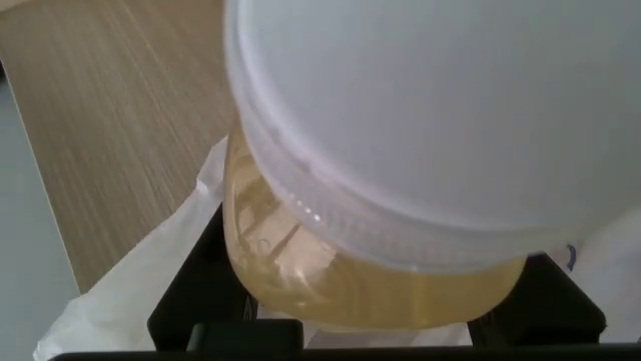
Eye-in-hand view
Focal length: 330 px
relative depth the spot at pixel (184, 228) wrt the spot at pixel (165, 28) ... -5 inches
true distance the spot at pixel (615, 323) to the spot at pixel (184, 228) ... 10 inches
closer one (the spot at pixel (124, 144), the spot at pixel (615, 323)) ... the spot at pixel (615, 323)
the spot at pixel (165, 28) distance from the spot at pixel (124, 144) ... 6 inches
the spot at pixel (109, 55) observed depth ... 12 inches
